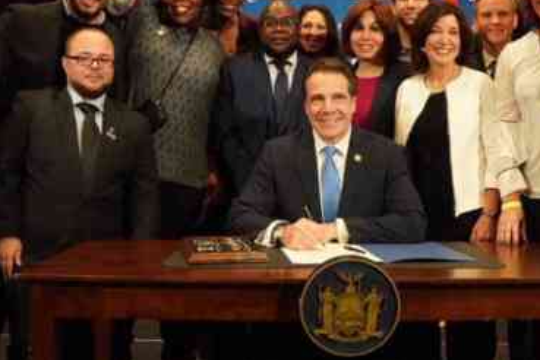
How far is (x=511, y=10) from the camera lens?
3358 mm

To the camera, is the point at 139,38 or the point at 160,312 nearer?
the point at 160,312

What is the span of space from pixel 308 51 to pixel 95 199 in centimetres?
115

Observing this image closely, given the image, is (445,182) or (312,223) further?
(445,182)

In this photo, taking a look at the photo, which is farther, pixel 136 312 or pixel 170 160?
pixel 170 160

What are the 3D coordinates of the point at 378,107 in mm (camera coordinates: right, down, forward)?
(436, -291, 3184)

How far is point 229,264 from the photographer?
7.16ft

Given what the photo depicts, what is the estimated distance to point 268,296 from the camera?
204 centimetres

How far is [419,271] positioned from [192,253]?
633 mm

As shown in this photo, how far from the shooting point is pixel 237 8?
3510mm

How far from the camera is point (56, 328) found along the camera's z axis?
2.13 metres

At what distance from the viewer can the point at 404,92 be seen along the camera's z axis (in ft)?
10.1

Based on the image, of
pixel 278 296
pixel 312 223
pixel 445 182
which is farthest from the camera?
pixel 445 182

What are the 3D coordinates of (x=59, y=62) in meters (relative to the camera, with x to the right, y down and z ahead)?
(-0.75, -0.42, 2.90)

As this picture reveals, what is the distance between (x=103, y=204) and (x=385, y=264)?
1.01 metres

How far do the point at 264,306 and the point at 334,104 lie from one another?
0.86 m

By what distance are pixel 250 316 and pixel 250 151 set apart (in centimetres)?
130

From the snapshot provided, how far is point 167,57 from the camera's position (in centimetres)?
318

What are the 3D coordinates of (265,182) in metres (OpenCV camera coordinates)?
(-0.01, 0.01, 2.74)

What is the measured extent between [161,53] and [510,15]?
149 centimetres

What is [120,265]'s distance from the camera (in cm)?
217

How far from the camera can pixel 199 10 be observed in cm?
319

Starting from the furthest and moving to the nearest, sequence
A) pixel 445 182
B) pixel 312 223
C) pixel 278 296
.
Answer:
1. pixel 445 182
2. pixel 312 223
3. pixel 278 296
